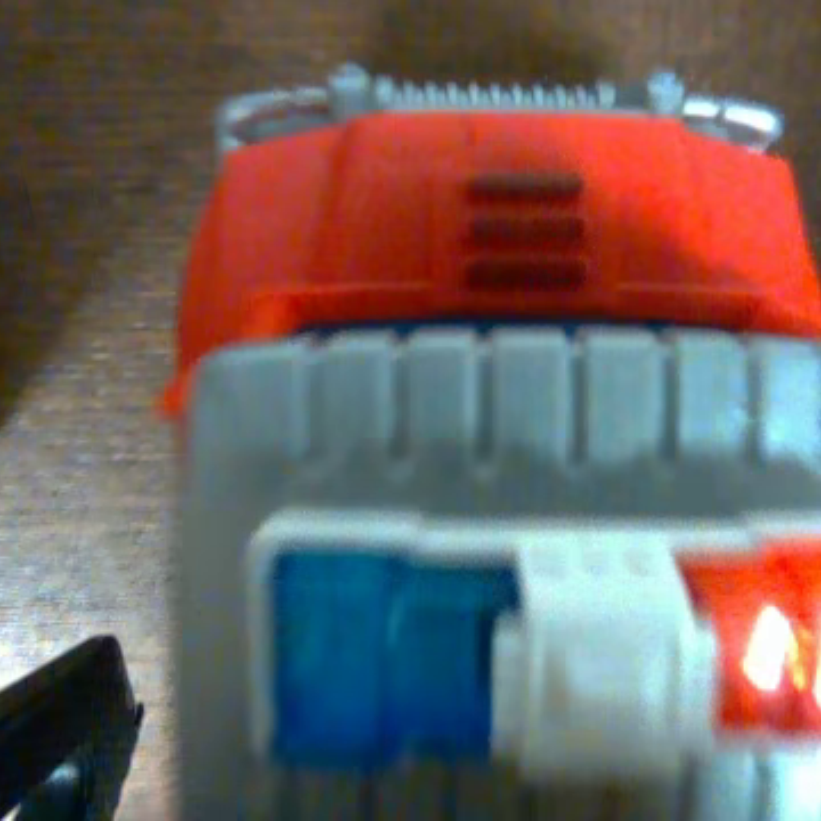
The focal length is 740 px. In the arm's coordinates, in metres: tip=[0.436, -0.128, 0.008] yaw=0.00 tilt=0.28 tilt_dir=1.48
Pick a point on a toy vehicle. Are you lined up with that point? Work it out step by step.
Toy vehicle: pixel (616, 470)
Going straight down, the gripper lands at: (450, 617)
Gap right in the picture ≈ 0.008 m
Gap up in the picture ≈ 0.039 m
Picture right, in the arm's axes = (cos(yaw), sin(yaw)) = (cos(0.00), sin(0.00)) = (1.000, 0.000)
Picture up, in the arm's axes = (-sin(yaw), cos(yaw)) = (0.000, 1.000)
Move = gap right × picture right + gap up × picture up = 0.008 × (1.000, 0.000) + 0.039 × (0.000, 1.000) = (0.008, 0.039) m
Target = tip + move = (0.436, -0.128) + (0.008, 0.039) = (0.444, -0.089) m
Length of the move = √(0.008² + 0.039²) = 0.040 m
Lined up (within 0.02 m)? 0.040 ≥ 0.02, so no
